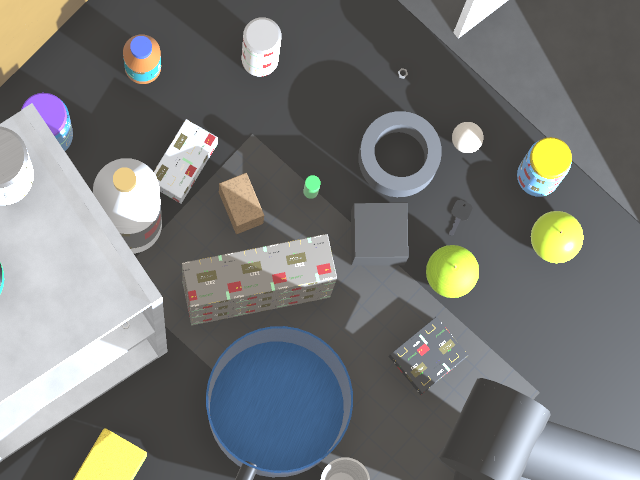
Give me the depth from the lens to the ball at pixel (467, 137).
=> about 3.35 m
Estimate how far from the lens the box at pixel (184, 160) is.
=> about 3.33 m
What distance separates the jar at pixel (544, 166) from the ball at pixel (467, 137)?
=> about 0.14 m
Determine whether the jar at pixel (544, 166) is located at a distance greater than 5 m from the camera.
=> no
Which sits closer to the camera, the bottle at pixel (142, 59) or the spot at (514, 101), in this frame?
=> the bottle at pixel (142, 59)
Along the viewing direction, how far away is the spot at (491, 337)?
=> about 3.35 m
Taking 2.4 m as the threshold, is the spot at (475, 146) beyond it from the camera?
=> yes
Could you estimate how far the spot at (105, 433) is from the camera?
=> about 3.27 m
